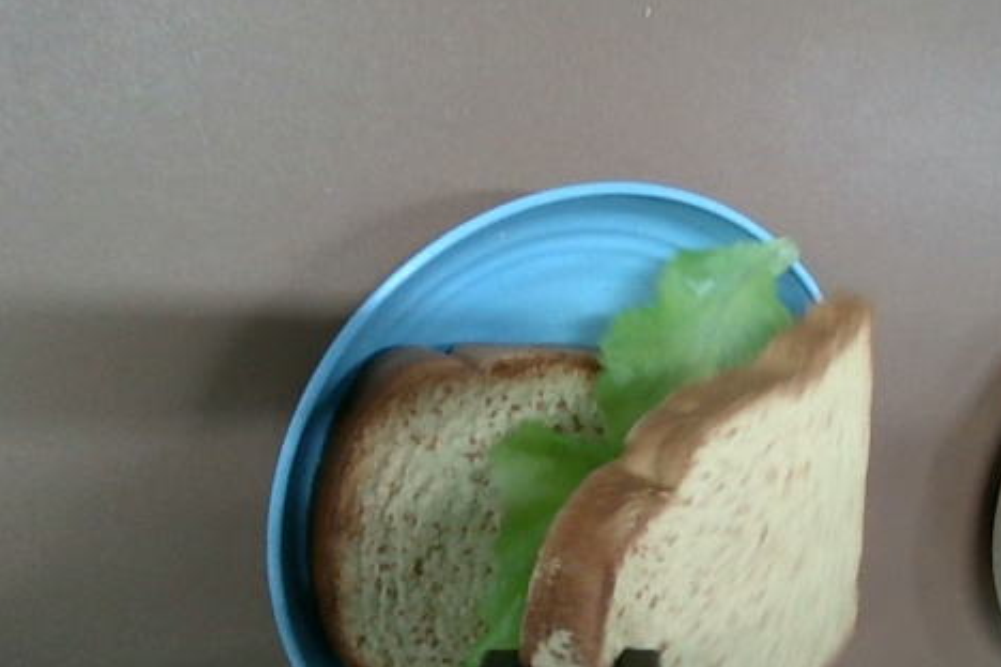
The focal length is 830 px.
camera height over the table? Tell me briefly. The camera is at 23.8 cm.
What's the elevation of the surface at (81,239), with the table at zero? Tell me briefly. It's 0.0 cm up.
